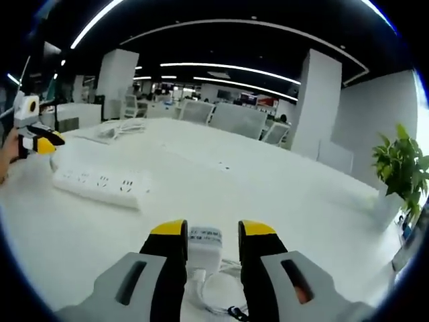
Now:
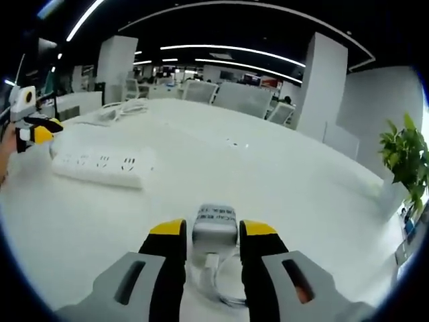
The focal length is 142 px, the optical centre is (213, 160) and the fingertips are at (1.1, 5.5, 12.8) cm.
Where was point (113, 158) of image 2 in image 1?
[112, 179]
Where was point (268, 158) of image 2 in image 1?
[259, 181]
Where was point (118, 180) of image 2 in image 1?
[117, 199]
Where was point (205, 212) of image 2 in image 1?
[194, 234]
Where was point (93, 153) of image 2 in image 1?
[93, 172]
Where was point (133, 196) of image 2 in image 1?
[131, 216]
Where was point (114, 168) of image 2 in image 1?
[113, 189]
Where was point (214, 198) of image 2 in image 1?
[204, 219]
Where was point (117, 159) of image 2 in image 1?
[116, 180]
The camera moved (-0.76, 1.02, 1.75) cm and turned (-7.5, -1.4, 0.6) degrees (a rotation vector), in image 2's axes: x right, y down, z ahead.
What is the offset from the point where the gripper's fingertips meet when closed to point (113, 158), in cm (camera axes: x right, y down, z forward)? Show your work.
Same point in image 1: (112, 179)
Lens distortion: too large to triangulate
Depth ≈ 17.6 cm
Right of the camera ≈ -15.1 cm
Down from the camera ≈ -0.3 cm
Offset = (right, down, depth) - fingertips = (-15.1, -0.3, 17.6) - (1.1, 5.5, 12.8) = (-16.2, -5.8, 4.8) cm
Between the fingers? no
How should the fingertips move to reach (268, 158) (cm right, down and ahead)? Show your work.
Same point in image 1: (259, 181)
Lens distortion: small
Without the rotation = (259, 181) rotated by (7.5, 1.4, -0.6) degrees = (262, 162)
Disparity in x = 262 - 268 = -6 px, too small to triangulate
Depth ≈ 34.4 cm
Right of the camera ≈ 14.0 cm
Down from the camera ≈ -0.5 cm
Offset = (right, down, depth) - fingertips = (14.0, -0.5, 34.4) - (1.1, 5.5, 12.8) = (12.9, -6.0, 21.6) cm
Between the fingers? no
